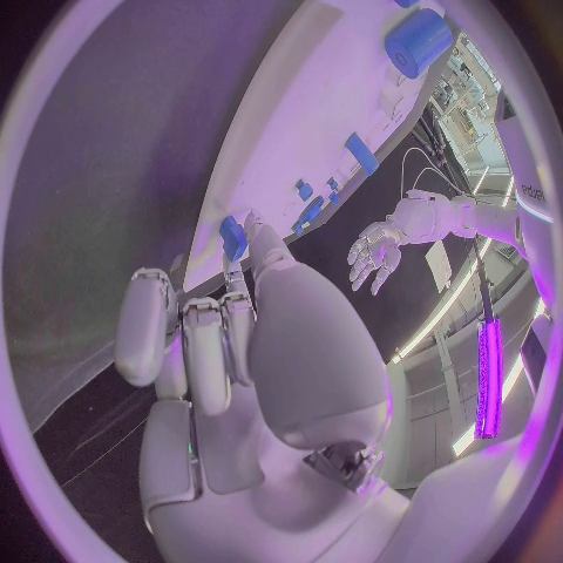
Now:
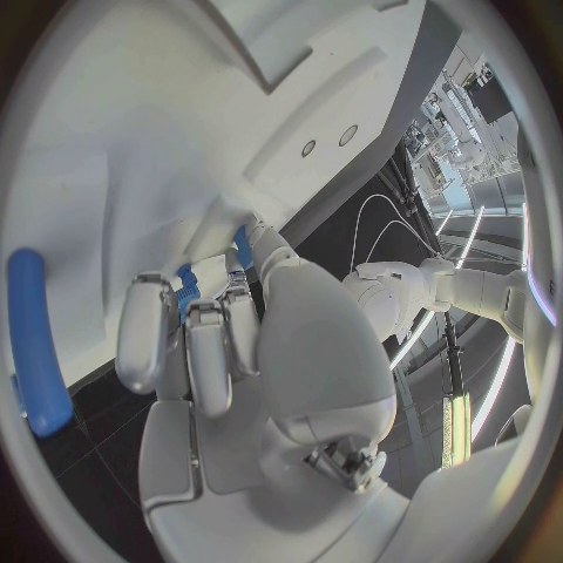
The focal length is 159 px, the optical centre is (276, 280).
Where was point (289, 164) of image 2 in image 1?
[378, 131]
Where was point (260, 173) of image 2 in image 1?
[371, 134]
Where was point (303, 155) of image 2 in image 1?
[382, 127]
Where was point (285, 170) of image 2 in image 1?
[376, 133]
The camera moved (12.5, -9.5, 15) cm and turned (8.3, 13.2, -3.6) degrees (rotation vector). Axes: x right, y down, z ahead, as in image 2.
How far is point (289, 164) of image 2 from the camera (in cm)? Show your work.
Same point in image 1: (378, 131)
Lens distortion: too large to triangulate
Depth ≈ 10.3 cm
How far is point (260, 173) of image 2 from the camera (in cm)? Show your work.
Same point in image 1: (371, 134)
Lens distortion: too large to triangulate
Depth ≈ 9.2 cm
